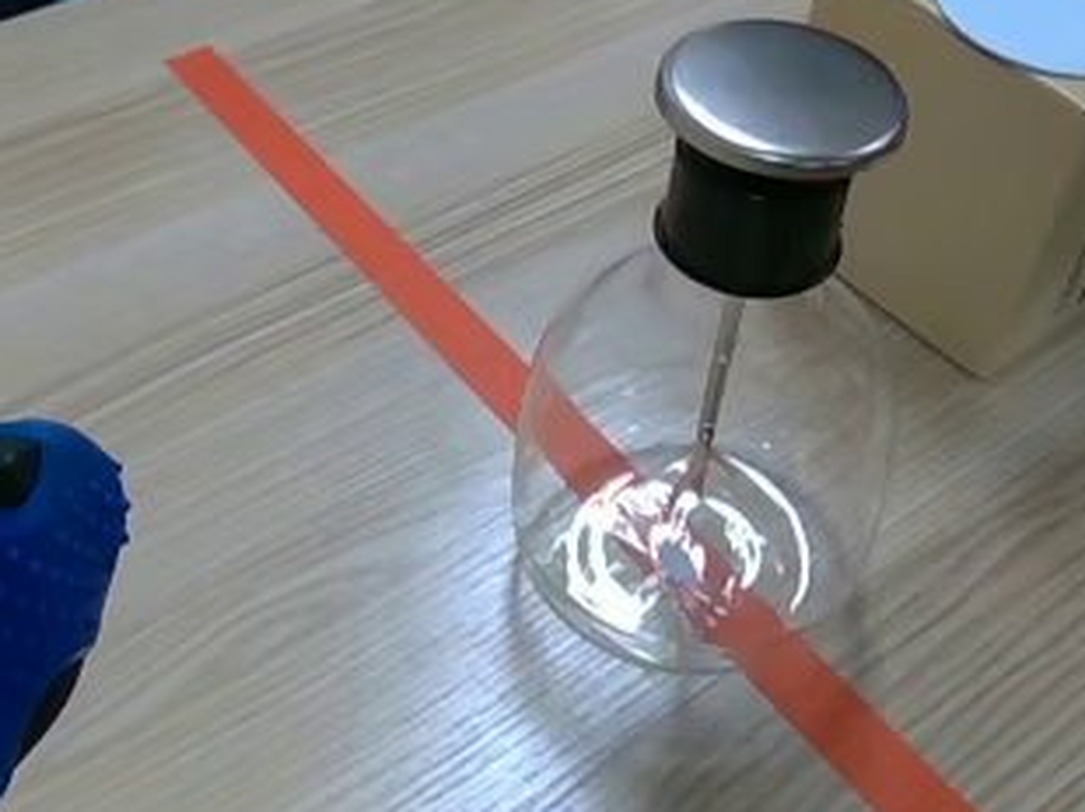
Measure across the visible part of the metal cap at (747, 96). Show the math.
Actual span ≈ 4.9 cm
Opposite edges: (658, 89), (909, 110)
Span in the image = √((909 − 658)² + (110 − 89)²) = 252 px
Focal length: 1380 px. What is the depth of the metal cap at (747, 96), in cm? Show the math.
Depth = focal length × actual span / span in the image = 1380 × 4.9 / 252 = 26.8 cm
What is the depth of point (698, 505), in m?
0.320
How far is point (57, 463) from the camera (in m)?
0.100
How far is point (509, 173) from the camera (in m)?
0.486
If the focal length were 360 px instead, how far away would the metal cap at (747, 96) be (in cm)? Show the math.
Depth = focal length × actual span / span in the image = 360 × 4.9 / 252 = 7.0 cm
